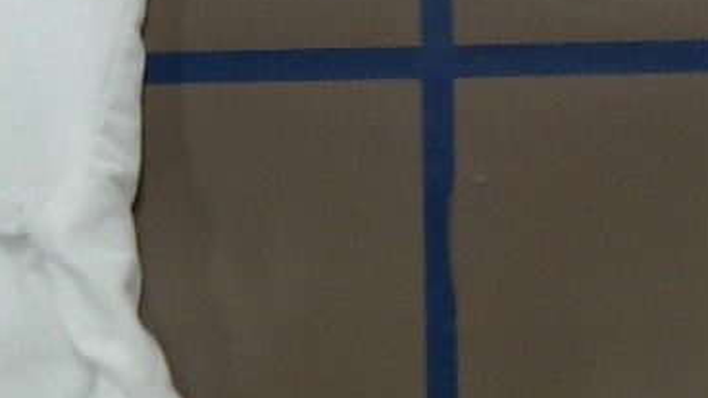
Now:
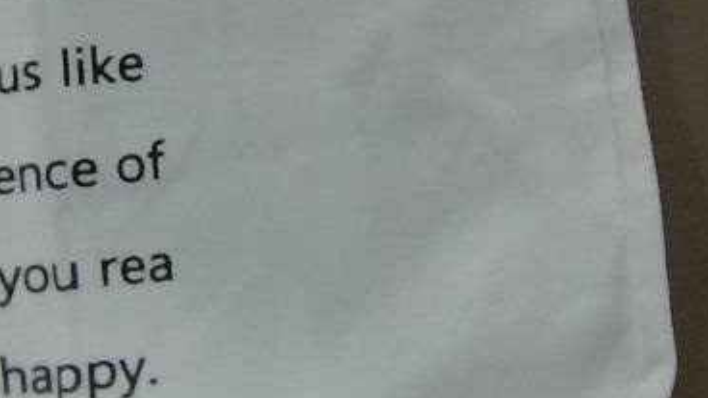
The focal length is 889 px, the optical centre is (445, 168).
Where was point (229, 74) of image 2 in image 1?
out of view
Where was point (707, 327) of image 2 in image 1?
out of view
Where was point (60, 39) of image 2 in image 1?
out of view
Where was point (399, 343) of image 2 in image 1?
out of view
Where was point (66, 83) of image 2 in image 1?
out of view
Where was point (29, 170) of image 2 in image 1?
out of view
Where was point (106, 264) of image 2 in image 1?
out of view
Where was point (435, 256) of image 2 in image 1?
out of view
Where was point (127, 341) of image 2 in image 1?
out of view
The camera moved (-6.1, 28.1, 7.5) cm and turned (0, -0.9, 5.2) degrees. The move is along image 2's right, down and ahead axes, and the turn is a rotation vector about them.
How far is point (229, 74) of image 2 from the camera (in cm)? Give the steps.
In image 1: out of view, so can't triangulate
Depth by eye ~ 19.9 cm
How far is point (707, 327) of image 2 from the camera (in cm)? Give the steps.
In image 1: out of view, so can't triangulate
Depth by eye ~ 19.2 cm
